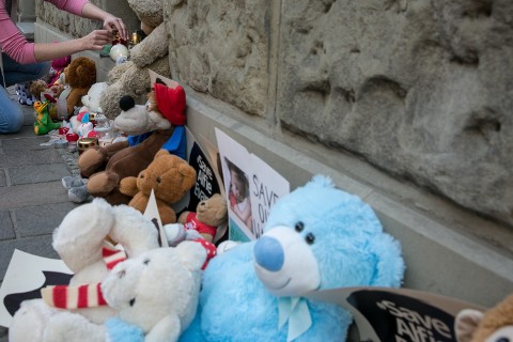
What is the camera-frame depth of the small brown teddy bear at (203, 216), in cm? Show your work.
Edges: (179, 222), (222, 195)
Physical size parallel to the image plane: about 19.1 cm
Size in the image = sqrt((222 - 179)^2 + (222 - 195)^2) = 51 px
Focal length: about 560 px
Distance = focal length * physical size / size in the image = 560 * 19.1 / 51 = 209.7 cm
